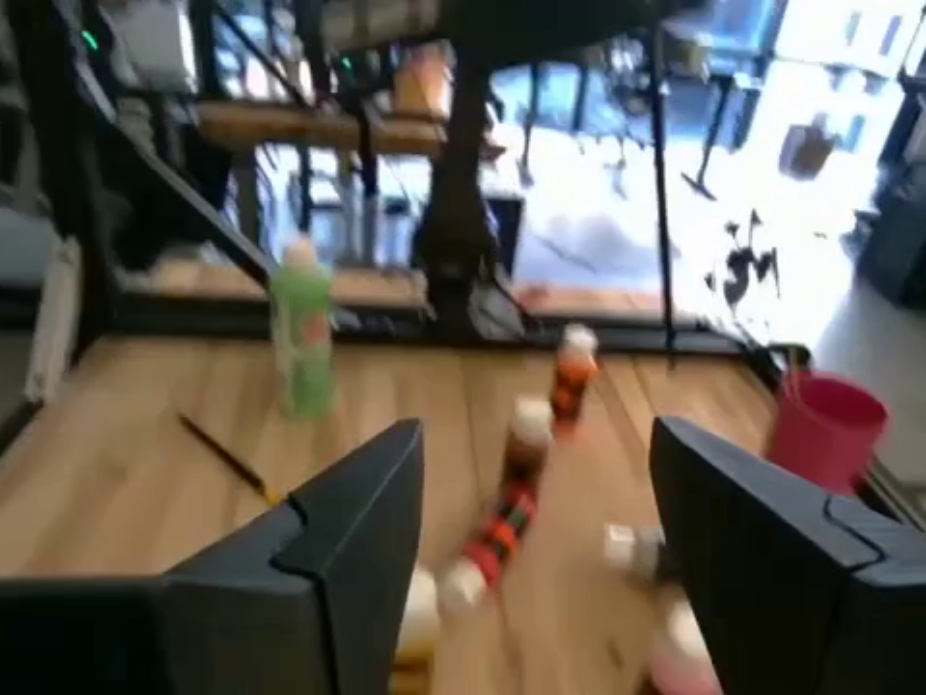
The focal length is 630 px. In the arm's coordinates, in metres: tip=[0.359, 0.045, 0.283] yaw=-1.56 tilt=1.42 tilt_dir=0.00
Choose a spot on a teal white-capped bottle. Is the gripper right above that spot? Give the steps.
Teal white-capped bottle: pixel (299, 282)
Where the gripper would land: below the image
Gap right in the image: about -0.156 m
Gap up in the image: about 0.382 m
Image right, in the arm's axes = (cos(yaw), sin(yaw)) = (cos(-1.56), sin(-1.56)) = (0.011, -1.000)
Image up, in the arm's axes = (-sin(yaw), cos(yaw)) = (1.000, 0.011)
Move = gap right * image right + gap up * image up = -0.156 * (0.011, -1.000) + 0.382 * (1.000, 0.011) = (0.380, 0.160) m
Target = tip + move = (0.359, 0.045) + (0.380, 0.160) = (0.739, 0.205) m
Distance to move = sqrt(0.380^2 + 0.160^2) = 0.412 m
Lined up (within 0.02 m)? 0.412 >= 0.02, so no
